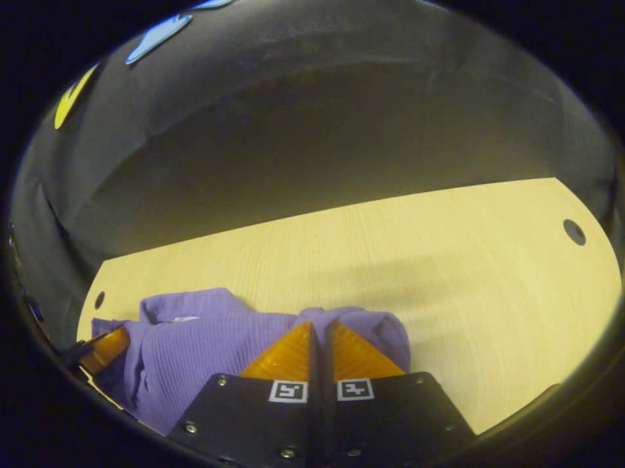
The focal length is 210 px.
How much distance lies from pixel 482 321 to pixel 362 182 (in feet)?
0.708

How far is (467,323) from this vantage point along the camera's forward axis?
4.81 inches

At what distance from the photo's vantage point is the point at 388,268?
7.44 inches

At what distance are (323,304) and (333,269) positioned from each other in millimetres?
43

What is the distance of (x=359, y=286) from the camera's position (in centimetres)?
18.2

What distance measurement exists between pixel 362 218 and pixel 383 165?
0.078 meters

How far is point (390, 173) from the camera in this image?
0.231 meters

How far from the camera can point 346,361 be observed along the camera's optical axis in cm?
8.6

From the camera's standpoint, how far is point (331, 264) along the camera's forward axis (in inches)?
8.24

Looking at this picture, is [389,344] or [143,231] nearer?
[389,344]

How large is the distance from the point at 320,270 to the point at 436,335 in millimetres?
130

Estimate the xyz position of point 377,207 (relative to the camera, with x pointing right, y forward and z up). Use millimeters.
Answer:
(83, 258, 39)

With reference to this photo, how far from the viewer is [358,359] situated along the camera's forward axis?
0.288 ft

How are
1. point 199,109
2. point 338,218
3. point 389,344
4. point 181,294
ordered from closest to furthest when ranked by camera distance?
point 389,344 < point 199,109 < point 181,294 < point 338,218

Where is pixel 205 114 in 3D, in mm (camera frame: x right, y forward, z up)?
(-112, 161, 141)

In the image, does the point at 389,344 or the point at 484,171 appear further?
the point at 484,171

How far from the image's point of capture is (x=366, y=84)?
14.5 centimetres

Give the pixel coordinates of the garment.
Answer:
(189, 351)
